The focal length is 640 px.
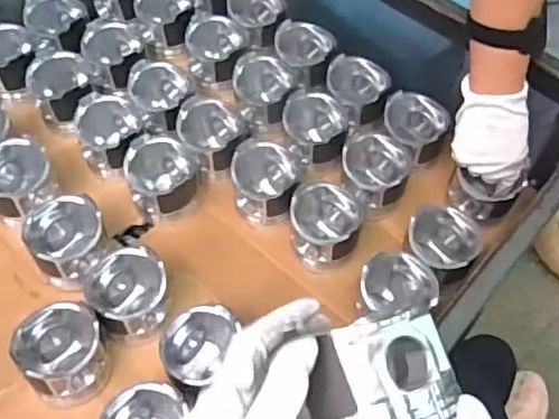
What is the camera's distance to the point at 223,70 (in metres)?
0.86

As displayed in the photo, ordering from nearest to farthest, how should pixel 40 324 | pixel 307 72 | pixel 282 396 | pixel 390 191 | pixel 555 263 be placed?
pixel 282 396, pixel 40 324, pixel 390 191, pixel 307 72, pixel 555 263

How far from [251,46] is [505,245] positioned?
1.580 feet

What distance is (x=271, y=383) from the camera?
0.32m

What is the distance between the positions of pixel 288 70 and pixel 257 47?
77 millimetres

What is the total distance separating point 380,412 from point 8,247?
23.02 inches

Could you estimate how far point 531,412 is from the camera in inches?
37.81

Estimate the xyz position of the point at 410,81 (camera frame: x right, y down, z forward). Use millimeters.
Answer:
(209, -205, 1007)

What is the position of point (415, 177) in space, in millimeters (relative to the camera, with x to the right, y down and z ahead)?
(180, -42, 839)

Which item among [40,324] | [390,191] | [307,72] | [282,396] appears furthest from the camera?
[307,72]

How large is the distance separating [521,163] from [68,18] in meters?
0.63

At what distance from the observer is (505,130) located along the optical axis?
677 millimetres

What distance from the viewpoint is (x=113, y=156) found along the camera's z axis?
771 millimetres

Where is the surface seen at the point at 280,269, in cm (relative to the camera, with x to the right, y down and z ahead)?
(0.1, 7.3, 77.5)

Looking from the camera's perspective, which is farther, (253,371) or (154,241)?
(154,241)

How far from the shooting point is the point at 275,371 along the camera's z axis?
0.32 metres

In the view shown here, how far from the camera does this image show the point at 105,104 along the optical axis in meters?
0.81

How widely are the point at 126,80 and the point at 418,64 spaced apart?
45.2 centimetres

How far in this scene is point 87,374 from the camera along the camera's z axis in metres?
0.66

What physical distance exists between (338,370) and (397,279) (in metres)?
0.40

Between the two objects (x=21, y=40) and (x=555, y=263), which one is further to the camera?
(x=555, y=263)

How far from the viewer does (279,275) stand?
77.5cm

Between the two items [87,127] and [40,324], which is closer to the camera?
[40,324]
